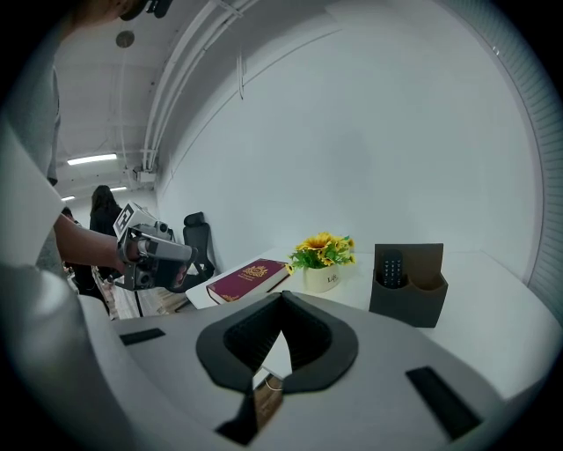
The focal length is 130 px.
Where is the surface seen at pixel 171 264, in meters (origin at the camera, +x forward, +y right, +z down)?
(0.179, -0.184, 0.062)

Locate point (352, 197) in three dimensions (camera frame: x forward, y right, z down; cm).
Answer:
(57.9, 33.2, -14.0)

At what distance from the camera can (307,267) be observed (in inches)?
15.90

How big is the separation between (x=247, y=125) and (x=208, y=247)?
4.946 feet

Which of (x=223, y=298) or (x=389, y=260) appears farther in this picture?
(x=223, y=298)

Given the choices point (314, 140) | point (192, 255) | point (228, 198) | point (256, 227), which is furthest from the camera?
point (228, 198)

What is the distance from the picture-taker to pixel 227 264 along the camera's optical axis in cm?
142.3

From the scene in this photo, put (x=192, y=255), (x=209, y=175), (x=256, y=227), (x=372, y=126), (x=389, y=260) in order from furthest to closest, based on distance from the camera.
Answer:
1. (x=209, y=175)
2. (x=256, y=227)
3. (x=372, y=126)
4. (x=389, y=260)
5. (x=192, y=255)

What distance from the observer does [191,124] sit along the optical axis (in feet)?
4.82

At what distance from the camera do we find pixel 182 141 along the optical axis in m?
1.73

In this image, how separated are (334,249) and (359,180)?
0.39 meters

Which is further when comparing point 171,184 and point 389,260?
point 171,184

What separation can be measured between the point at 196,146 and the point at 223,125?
678 mm

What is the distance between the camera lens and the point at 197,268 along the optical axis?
49.31 inches

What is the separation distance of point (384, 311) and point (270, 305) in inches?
11.05

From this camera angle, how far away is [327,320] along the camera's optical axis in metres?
0.06

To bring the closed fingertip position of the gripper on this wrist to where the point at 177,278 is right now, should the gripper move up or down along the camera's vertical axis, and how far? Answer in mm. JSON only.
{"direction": "down", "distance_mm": 39}

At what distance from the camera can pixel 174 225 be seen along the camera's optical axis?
8.755ft

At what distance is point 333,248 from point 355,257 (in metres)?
0.29

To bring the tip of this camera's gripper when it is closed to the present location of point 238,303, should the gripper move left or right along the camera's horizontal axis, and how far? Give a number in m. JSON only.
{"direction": "left", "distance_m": 0.023}

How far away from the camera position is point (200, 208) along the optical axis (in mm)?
1585

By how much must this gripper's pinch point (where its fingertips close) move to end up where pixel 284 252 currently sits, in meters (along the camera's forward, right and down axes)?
(0.699, 0.023, 0.100)

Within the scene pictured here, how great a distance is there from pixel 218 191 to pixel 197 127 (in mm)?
1100

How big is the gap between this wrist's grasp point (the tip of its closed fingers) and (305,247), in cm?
28.8

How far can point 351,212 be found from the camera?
23.44 inches

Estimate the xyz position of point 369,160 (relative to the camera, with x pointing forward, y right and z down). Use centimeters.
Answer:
(49.2, 39.0, -29.5)

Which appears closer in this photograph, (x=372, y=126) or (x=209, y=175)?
(x=372, y=126)
